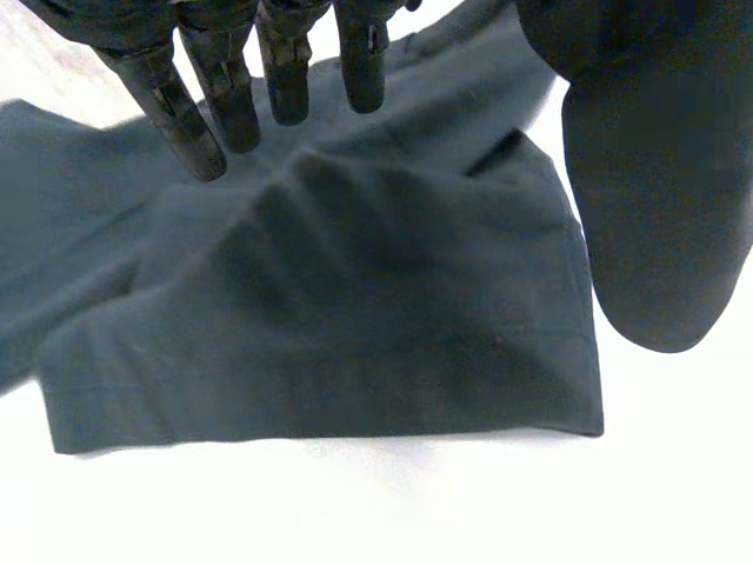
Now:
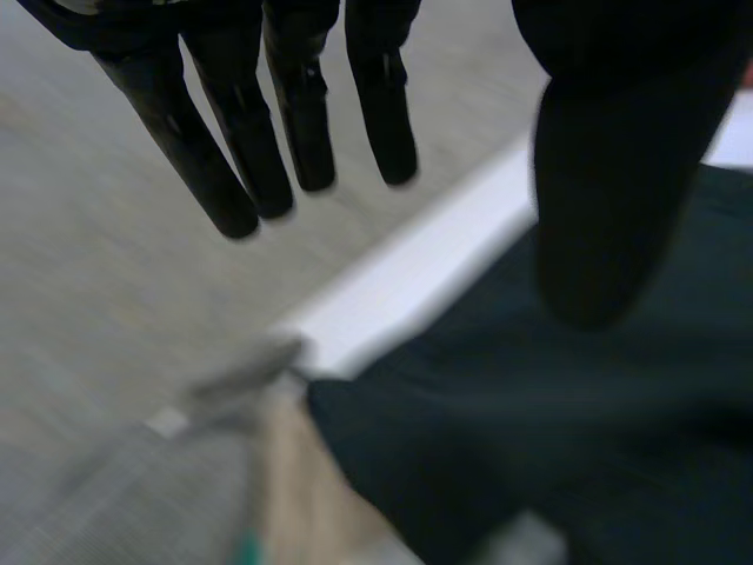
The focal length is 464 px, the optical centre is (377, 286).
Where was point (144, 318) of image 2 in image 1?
out of view
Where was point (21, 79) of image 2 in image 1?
out of view
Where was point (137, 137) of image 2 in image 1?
out of view
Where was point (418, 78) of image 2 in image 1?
out of view
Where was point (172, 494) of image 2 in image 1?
out of view
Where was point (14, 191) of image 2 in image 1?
out of view
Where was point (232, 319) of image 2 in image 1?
out of view
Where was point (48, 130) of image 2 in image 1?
out of view
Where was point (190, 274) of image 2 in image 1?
out of view
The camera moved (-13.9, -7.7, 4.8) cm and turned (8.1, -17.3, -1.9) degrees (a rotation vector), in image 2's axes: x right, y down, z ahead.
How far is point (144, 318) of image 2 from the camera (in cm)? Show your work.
Same point in image 1: out of view, so can't triangulate
Estimated depth ≈ 62.4 cm
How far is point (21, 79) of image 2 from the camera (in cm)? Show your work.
Same point in image 1: out of view, so can't triangulate
Estimated depth ≈ 51.0 cm
